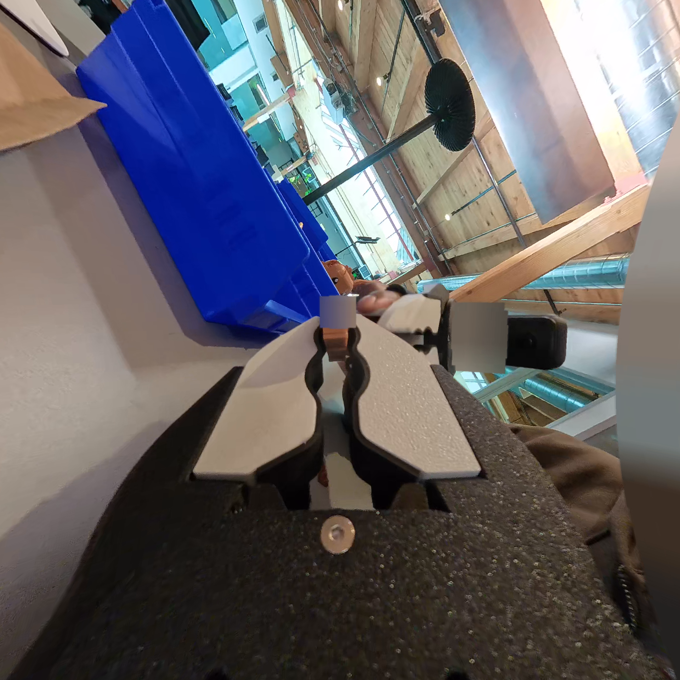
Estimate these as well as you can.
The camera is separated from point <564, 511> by 5.7 cm.
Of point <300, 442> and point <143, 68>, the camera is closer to point <300, 442>.
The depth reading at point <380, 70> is 482.5 cm.
